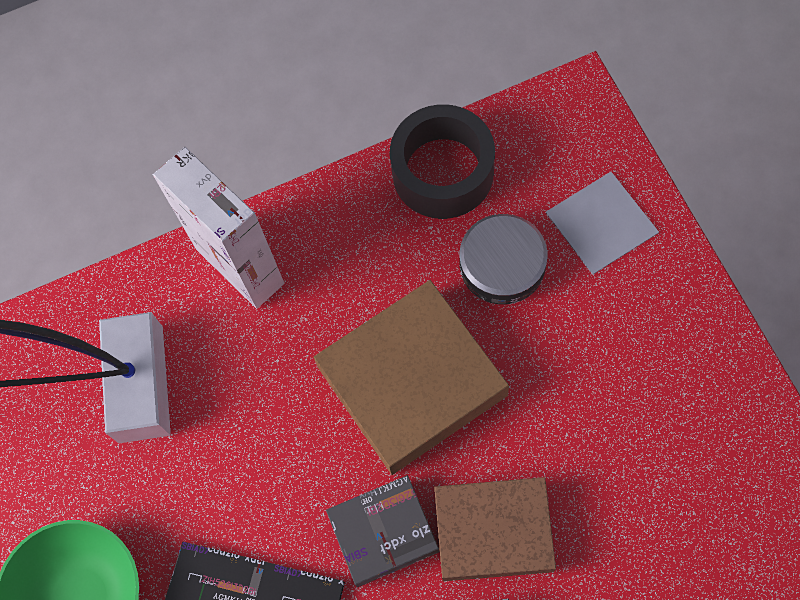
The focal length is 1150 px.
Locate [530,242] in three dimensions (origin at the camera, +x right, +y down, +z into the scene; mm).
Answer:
(126, -56, 1109)

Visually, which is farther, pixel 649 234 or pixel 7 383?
pixel 649 234

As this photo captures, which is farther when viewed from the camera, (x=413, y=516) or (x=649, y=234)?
(x=649, y=234)

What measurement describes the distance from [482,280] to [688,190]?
3.631 ft

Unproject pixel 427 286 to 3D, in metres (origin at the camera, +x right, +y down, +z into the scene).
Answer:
(0.026, -0.013, 1.094)

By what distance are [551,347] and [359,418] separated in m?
0.20

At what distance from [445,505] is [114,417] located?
31.5 cm

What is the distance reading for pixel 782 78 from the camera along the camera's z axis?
2.16 m

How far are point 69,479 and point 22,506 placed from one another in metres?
0.05

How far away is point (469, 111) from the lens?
1.15 m

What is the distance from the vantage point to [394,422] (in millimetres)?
1051

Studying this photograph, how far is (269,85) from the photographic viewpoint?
2.21 m

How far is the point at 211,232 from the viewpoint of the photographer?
98.1cm

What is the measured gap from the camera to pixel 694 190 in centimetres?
209.3

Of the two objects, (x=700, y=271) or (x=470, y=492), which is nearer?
(x=470, y=492)

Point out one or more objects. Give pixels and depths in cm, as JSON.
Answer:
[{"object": "box", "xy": [411, 376], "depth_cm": 106.5}]

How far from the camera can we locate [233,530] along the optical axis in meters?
1.06

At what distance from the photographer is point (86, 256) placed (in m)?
2.11
